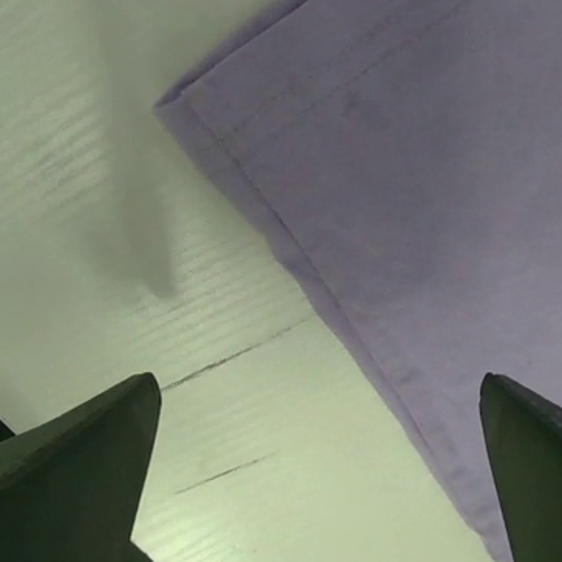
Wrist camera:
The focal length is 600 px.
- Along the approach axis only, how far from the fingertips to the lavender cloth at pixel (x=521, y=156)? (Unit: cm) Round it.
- 5 cm
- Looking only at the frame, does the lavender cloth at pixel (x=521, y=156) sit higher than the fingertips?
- yes
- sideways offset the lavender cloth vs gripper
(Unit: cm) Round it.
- 5 cm right
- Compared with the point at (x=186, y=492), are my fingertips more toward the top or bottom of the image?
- top
